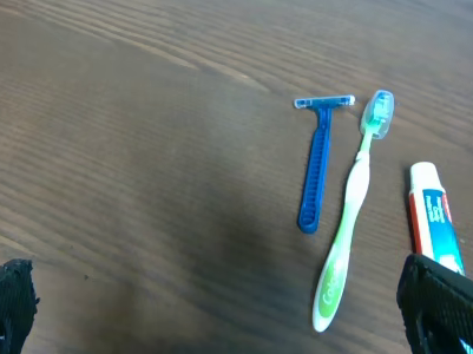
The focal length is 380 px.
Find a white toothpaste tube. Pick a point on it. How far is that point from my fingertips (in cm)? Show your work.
Where the fingertips would meet: pixel (204, 278), depth: about 9.5 cm
White toothpaste tube: pixel (433, 224), depth: about 22.9 cm
Forward = object depth - fingertip depth = 22.9 - 9.5 = 13.4 cm
Right of the fingertips: about 13.7 cm
Down from the fingertips: about 1.6 cm
Total distance = sqrt(forward^2 + right^2 + down^2) = sqrt(13.4^2 + 13.7^2 + 1.6^2) = 19.2 cm
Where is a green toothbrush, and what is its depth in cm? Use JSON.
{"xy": [350, 217], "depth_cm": 24.1}
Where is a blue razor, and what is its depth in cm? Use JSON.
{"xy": [315, 165], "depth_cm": 26.2}
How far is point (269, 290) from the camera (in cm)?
21.0
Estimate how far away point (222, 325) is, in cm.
19.6
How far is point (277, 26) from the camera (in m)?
0.367
